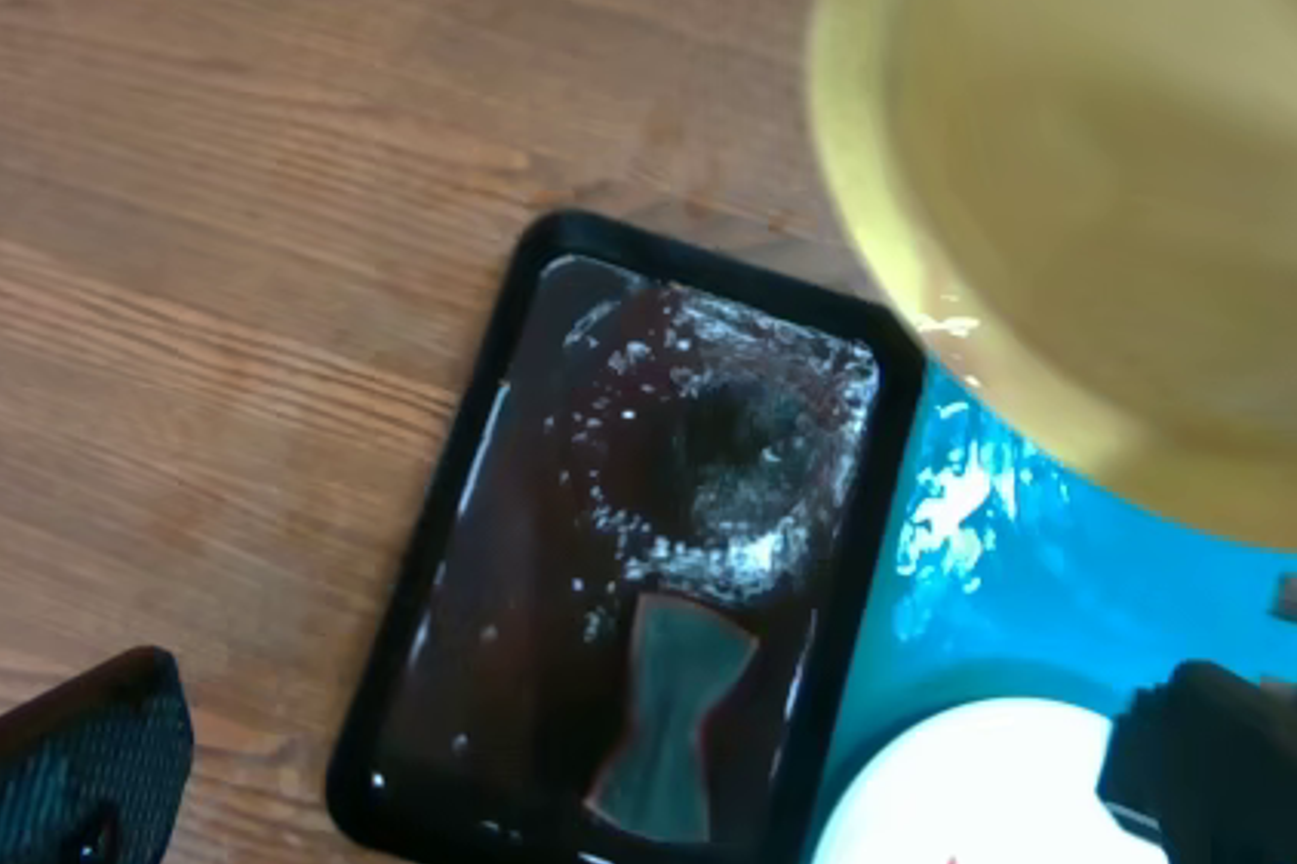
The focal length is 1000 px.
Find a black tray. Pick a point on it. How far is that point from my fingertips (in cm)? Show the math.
Where the fingertips would meet: at (663, 706), depth ~ 9.5 cm
Black tray: at (419, 822), depth ~ 41.0 cm
Forward = object depth - fingertip depth = 41.0 - 9.5 = 31.5 cm
Right of the fingertips ~ -10.4 cm
Down from the fingertips ~ 16.0 cm
Total distance = sqrt(forward**2 + right**2 + down**2) = sqrt(31.5**2 + (-10.4)**2 + 16.0**2) = 36.8 cm
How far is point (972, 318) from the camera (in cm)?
30.9
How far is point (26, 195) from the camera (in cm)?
46.3
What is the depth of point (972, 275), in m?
0.302
